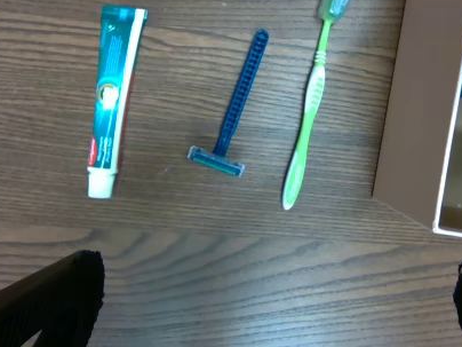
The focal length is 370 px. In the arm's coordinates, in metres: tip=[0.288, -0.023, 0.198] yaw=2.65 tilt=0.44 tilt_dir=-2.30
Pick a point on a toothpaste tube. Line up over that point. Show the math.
Toothpaste tube: pixel (122, 20)
Going straight down, the gripper lands at: (248, 177)
Gap right in the image ~ -0.095 m
Gap up in the image ~ 0.119 m
Image right, in the arm's axes = (cos(yaw), sin(yaw)) = (cos(2.65), sin(2.65)) = (-0.882, 0.472)
Image up, in the arm's axes = (-sin(yaw), cos(yaw)) = (-0.472, -0.882)
Move = gap right * image right + gap up * image up = -0.095 * (-0.882, 0.472) + 0.119 * (-0.472, -0.882) = (0.028, -0.150) m
Target = tip + move = (0.288, -0.023) + (0.028, -0.150) = (0.316, -0.173) m
Length of the move = sqrt(0.028**2 + (-0.150)**2) = 0.153 m
Already lined up (within 0.02 m)? 0.153 >= 0.02, so no
